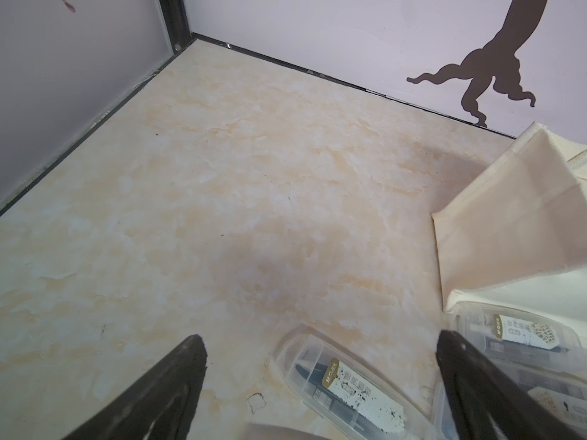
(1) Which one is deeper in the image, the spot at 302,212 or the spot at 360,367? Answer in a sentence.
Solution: I'd go with the spot at 302,212.
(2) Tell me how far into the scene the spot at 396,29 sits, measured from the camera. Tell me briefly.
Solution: About 403 mm from the camera.
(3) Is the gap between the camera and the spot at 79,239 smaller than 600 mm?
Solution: Yes
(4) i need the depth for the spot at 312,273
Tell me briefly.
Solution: Maybe 267 mm.
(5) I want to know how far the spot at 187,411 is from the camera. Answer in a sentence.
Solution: I'd estimate 93 mm.
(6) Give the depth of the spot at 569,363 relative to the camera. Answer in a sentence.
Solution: The spot at 569,363 sits about 237 mm away.
